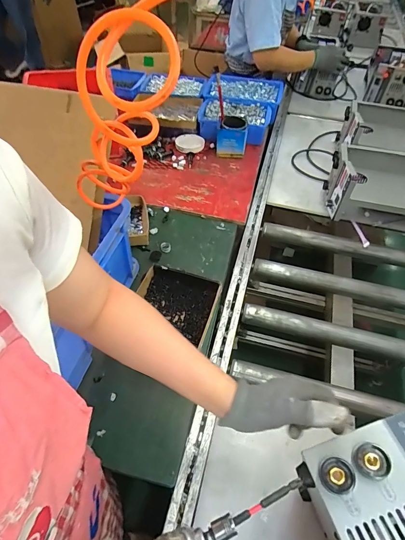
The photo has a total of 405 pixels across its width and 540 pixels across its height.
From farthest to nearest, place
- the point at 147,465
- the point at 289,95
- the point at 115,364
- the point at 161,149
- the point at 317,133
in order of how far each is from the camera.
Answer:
the point at 289,95
the point at 317,133
the point at 161,149
the point at 115,364
the point at 147,465

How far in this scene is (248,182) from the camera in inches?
41.54

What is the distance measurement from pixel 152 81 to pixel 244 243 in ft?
2.817

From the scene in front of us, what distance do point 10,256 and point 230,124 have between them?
3.195 feet

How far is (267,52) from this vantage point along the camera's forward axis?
1259mm

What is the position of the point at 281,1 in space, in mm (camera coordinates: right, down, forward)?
(283, -958, 1169)

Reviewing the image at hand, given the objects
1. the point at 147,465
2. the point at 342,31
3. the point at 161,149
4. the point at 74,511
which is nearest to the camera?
the point at 74,511

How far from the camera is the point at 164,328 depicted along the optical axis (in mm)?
409

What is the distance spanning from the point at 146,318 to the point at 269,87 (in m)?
1.212

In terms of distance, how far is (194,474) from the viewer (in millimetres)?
559

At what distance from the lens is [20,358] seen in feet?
0.774

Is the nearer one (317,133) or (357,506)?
(357,506)

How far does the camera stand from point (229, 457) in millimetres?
572

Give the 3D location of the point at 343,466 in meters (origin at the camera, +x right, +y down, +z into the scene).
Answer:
(0.138, 0.192, 0.320)

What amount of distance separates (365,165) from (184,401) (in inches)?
33.30

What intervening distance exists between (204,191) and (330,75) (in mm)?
855

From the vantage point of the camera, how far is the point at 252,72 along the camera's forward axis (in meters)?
1.393

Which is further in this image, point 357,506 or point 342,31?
point 342,31

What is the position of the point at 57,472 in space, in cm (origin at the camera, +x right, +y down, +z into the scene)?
(-12.8, 17.7, 28.7)

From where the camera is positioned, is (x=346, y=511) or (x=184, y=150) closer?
(x=346, y=511)

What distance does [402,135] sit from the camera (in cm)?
109.2

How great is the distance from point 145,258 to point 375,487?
664 millimetres

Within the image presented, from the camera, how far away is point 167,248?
0.854m
